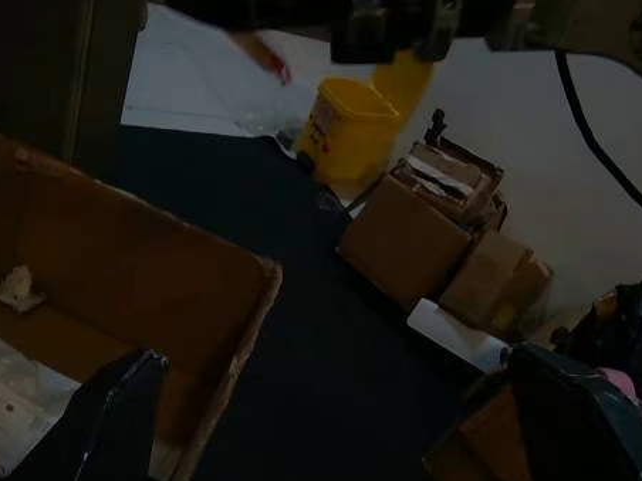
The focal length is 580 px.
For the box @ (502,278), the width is 0.17 m.
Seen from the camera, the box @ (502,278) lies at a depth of 1.22 m.
